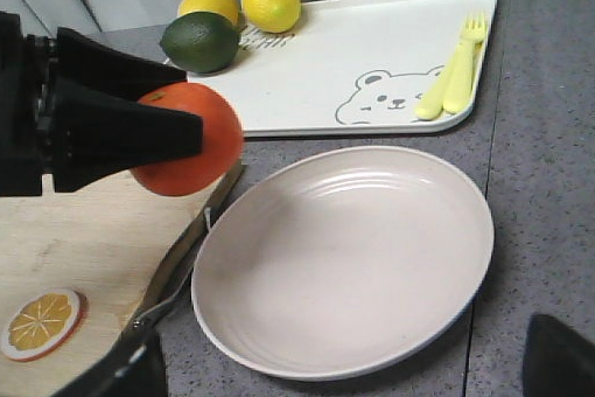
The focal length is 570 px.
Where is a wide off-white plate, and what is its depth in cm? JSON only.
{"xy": [351, 256], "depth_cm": 38.9}
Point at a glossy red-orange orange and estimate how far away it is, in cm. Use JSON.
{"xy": [181, 176], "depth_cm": 31.5}
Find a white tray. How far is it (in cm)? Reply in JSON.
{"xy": [315, 79], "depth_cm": 58.9}
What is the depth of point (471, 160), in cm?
43.2
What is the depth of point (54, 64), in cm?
29.7
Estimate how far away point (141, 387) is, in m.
0.100
